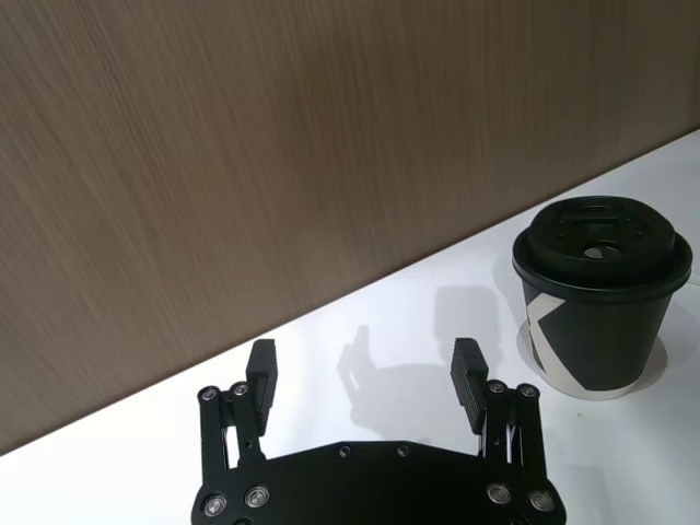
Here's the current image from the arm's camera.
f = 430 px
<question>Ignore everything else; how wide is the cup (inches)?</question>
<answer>About 3.4 in.</answer>
